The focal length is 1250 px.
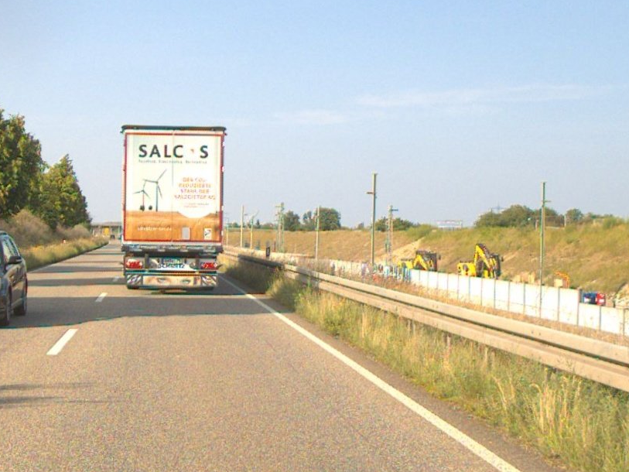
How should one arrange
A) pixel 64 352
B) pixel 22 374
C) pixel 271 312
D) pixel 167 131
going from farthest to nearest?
pixel 167 131, pixel 271 312, pixel 64 352, pixel 22 374

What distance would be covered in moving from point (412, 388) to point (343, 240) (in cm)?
1414

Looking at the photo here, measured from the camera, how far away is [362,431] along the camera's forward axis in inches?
391

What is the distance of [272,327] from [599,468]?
12.9m

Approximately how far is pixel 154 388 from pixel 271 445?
3512 millimetres

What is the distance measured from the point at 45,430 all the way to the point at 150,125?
21.0 meters

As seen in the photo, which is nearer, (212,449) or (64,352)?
(212,449)

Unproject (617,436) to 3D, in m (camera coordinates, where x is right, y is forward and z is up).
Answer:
(1.91, 8.14, -1.21)

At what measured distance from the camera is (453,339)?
15.2 metres

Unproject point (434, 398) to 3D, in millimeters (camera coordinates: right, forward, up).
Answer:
(1133, 12055, -1474)

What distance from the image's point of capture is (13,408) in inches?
424

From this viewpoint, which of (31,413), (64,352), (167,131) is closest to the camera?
(31,413)

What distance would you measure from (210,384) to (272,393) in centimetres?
83

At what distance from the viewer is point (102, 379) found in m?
13.1

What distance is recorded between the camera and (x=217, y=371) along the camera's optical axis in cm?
1412

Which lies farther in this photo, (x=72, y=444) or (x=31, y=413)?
(x=31, y=413)

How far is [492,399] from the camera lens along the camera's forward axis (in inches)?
432

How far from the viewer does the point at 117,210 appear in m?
30.1

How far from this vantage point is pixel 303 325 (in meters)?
21.3

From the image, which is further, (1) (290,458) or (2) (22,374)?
(2) (22,374)

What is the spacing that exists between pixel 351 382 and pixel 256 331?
672 centimetres

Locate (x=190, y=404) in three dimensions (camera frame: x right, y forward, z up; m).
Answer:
(-1.13, 11.32, -1.46)

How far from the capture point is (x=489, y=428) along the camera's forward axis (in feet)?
34.0
